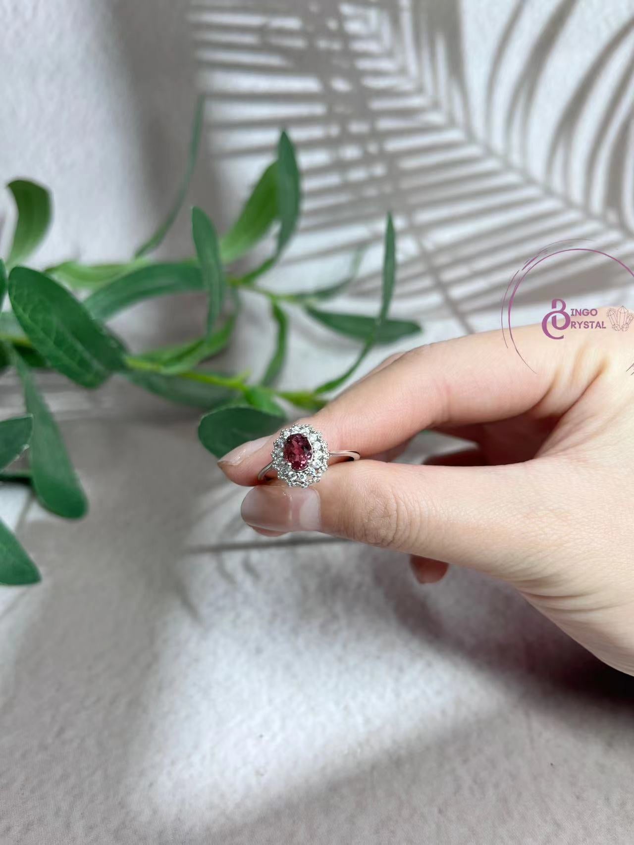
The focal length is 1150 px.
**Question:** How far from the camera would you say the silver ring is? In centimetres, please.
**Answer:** It's 19.9 cm away.

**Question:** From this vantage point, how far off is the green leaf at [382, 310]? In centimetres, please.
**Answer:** I'd estimate 25.1 cm.

